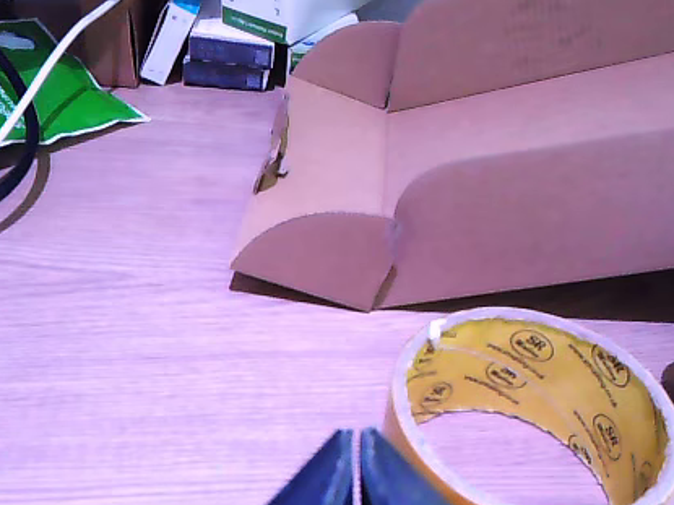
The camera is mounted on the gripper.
Can you tell if the surface at [478, 150] is closer to the camera than the surface at [54, 416]?
[a] Yes
[b] No
Answer: b
What's the spatial distance between the tape roll at [541, 437] and the surface at [54, 416]?
[a] 17.4 cm
[b] 11.6 cm
Answer: a
Distance of the tape roll at [541, 437] from camera < 47 cm?
[a] No
[b] Yes
Answer: b
Estimate the real-world distance between the surface at [601, 359] and the surface at [478, 150].
[a] 60.6 cm
[b] 11.3 cm
[c] 34.6 cm
[d] 19.8 cm
Answer: d
Distance from the surface at [262, 484] to the surface at [208, 435]?
[a] 2.8 cm
[b] 4.9 cm
Answer: a
